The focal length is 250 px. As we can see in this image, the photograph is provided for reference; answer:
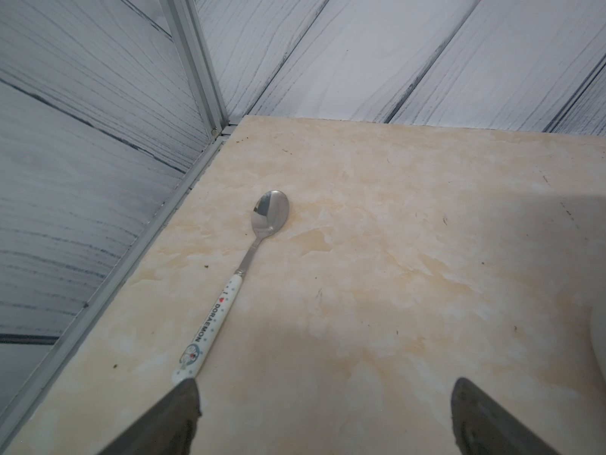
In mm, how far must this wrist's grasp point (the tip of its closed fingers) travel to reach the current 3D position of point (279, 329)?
98

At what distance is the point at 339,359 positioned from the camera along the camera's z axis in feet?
0.559

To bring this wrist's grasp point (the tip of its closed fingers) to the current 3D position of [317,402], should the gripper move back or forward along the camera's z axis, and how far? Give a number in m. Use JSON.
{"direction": "forward", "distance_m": 0.062}

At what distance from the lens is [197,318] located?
198 millimetres

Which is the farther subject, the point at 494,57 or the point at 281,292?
the point at 494,57

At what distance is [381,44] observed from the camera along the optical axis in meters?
0.331

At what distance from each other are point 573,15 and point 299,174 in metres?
0.342

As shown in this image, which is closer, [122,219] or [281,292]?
[281,292]

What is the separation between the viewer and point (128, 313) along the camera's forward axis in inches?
8.09

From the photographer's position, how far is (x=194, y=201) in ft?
0.945

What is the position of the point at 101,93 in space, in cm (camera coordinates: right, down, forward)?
(-20.9, -13.0, 28.4)

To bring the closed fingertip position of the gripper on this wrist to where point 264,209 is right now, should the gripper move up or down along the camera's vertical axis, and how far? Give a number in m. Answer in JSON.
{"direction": "up", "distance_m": 0.071}

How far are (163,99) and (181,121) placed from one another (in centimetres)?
3.6

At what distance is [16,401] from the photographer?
190 mm

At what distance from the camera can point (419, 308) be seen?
189 millimetres

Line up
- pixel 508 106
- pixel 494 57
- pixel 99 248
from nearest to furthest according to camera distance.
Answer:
pixel 99 248
pixel 494 57
pixel 508 106

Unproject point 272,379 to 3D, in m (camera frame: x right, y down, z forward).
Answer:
(-0.020, 0.094, 0.166)

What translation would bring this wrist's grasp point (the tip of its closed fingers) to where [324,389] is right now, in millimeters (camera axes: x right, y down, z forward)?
(8, 43, 66)

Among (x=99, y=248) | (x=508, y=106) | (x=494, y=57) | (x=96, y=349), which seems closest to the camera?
(x=96, y=349)

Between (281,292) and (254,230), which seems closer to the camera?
(281,292)

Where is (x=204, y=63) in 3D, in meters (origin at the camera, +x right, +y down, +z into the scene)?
(-0.141, -0.220, 0.387)

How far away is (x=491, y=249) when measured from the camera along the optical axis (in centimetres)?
22.0

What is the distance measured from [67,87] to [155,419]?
0.305m

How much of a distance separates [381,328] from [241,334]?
0.341 feet

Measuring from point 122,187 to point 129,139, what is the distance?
2.12 inches

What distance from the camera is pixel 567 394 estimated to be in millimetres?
144

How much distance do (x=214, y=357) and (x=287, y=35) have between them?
0.367 meters
